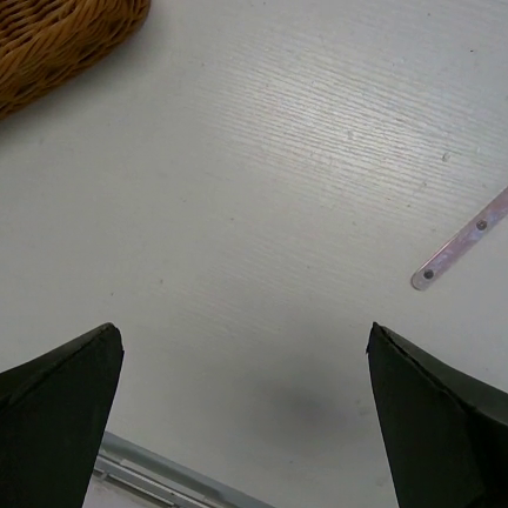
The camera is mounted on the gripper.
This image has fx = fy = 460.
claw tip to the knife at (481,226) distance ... 21.9 cm
